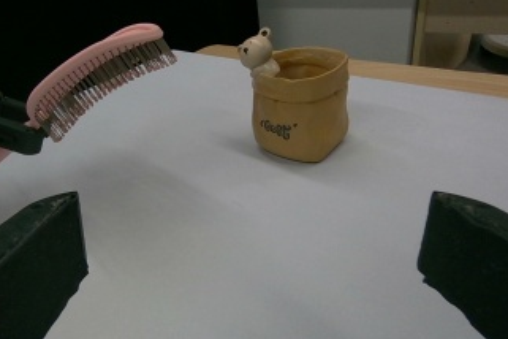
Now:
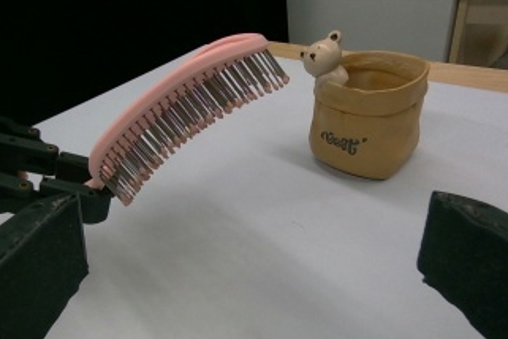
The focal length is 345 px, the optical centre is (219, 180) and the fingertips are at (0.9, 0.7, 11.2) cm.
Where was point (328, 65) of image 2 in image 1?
[259, 58]
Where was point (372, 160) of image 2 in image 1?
[304, 144]
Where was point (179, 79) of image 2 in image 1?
[93, 53]
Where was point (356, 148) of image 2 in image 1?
[289, 133]
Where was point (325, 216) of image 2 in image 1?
[261, 195]
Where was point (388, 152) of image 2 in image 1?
[317, 137]
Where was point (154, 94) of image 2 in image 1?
[75, 61]
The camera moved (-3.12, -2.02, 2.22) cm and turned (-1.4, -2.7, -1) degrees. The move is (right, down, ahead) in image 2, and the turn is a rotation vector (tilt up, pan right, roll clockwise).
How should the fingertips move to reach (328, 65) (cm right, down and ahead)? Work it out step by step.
In image 1: (259, 58)
Lens distortion: small
With the camera's turn undone = (259, 58) rotated by (1.4, 2.7, 1) degrees = (278, 48)
Shift in x = 278 - 328 = -50 px
Pixels from centre = 278 - 219 = 59 px
Depth = (focal length * move right - pixels from centre * move ahead) / shift = (345 * (-3.12) - 59 * 2.22) / (-50) = (-1076.4 - 130.98) / (-50) = -1207.38 / (-50) = 24.1 cm
Right of the camera = (x - centre x) * depth / focal length = (328 - 219) * 24.1 / 345 = 7.6 cm
Down from the camera = (y - centre y) * depth / focal length = (65 - 180) * 24.1 / 345 = -8.0 cm
Offset = (right, down, depth) - fingertips = (7.6, -8.0, 24.1) - (0.9, 0.7, 11.2) = (6.7, -8.7, 12.9) cm
Between the fingers? no
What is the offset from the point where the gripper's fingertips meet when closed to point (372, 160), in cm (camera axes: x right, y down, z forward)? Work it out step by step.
In image 1: (304, 144)
Lens distortion: small
With the camera's turn undone = (304, 144) rotated by (1.4, 2.7, 1) degrees = (322, 137)
Shift in x = 322 - 372 = -50 px
Pixels from centre = 322 - 219 = 103 px
Depth = (focal length * move right - pixels from centre * move ahead) / shift = (345 * (-3.12) - 103 * 2.22) / (-50) = (-1076.4 - 228.66) / (-50) = -1305.06 / (-50) = 26.1 cm
Right of the camera = (x - centre x) * depth / focal length = (372 - 219) * 26.1 / 345 = 11.6 cm
Down from the camera = (y - centre y) * depth / focal length = (160 - 180) * 26.1 / 345 = -1.5 cm
Offset = (right, down, depth) - fingertips = (11.6, -1.5, 26.1) - (0.9, 0.7, 11.2) = (10.7, -2.2, 14.9) cm
Between the fingers? no
